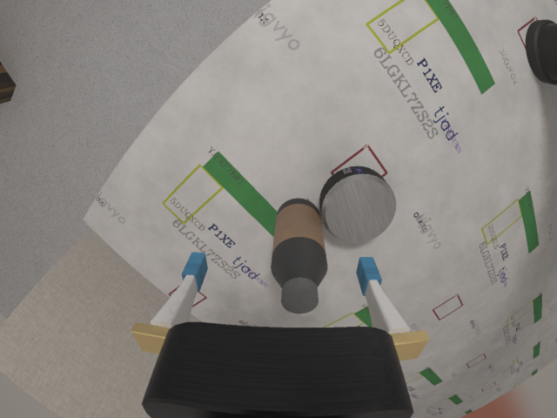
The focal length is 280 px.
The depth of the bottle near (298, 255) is 0.231 meters.
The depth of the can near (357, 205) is 0.284 meters.
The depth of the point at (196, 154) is 0.303 meters.
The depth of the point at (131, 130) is 1.121 meters.
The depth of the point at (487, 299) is 0.397 meters.
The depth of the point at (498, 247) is 0.343 meters.
